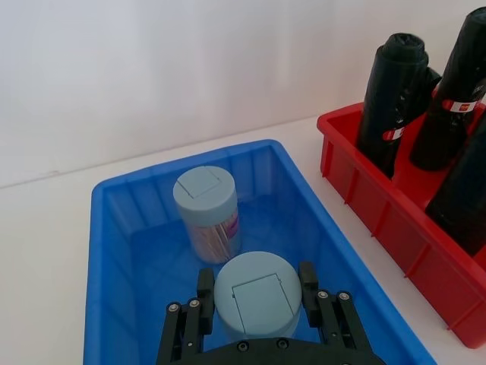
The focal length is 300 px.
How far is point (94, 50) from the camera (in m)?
0.30
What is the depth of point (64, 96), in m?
0.32
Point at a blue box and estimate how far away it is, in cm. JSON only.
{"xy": [144, 266], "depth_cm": 27.1}
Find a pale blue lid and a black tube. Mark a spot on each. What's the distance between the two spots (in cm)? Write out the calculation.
Pale blue lid: at (205, 193), depth ≈ 22.4 cm
Black tube: at (402, 81), depth ≈ 22.3 cm
Gap across the image ≈ 17.0 cm
Depth gap = 22.4 − 22.3 = 0.1 cm
Distance = √(gap across the image² + depth gap²) = √(17.0² + 0.1²) = 17.0 cm
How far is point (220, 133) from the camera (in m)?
0.41
